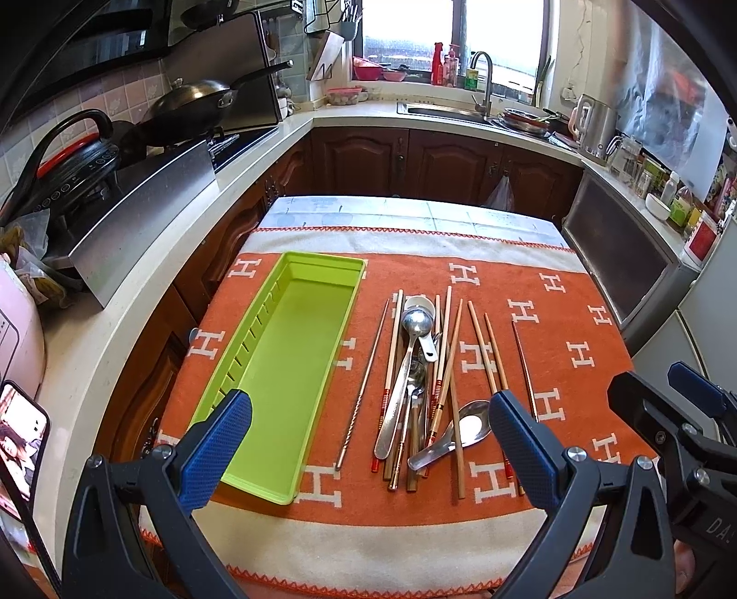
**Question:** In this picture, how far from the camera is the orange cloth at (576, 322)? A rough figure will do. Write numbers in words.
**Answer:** fourteen inches

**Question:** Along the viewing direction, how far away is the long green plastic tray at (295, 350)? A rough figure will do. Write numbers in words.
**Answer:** thirteen inches

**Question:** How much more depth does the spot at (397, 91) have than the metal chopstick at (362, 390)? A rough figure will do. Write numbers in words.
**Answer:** thirty-two inches

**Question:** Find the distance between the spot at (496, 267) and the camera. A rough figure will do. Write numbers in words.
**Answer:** seventeen inches

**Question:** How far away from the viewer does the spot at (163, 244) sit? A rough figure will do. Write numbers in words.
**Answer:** thirteen inches

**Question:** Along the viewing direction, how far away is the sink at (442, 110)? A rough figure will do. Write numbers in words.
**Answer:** forty-two inches

